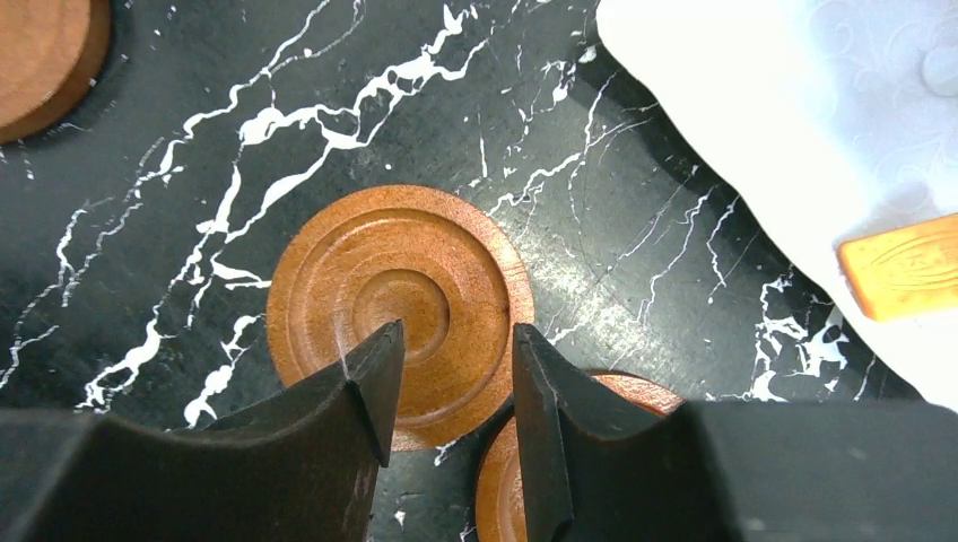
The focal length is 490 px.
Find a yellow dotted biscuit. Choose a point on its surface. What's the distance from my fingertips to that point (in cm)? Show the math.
Where the fingertips would meet: at (453, 334), depth ≈ 14.9 cm
Yellow dotted biscuit: at (899, 264), depth ≈ 19.5 cm
Forward = object depth - fingertip depth = 19.5 - 14.9 = 4.6 cm
Right of the fingertips ≈ 17.7 cm
Down from the fingertips ≈ -2.2 cm
Total distance = sqrt(forward^2 + right^2 + down^2) = sqrt(4.6^2 + 17.7^2 + (-2.2)^2) = 18.4 cm
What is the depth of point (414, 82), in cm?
21.4
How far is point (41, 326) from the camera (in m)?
0.206
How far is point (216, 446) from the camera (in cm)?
4.3
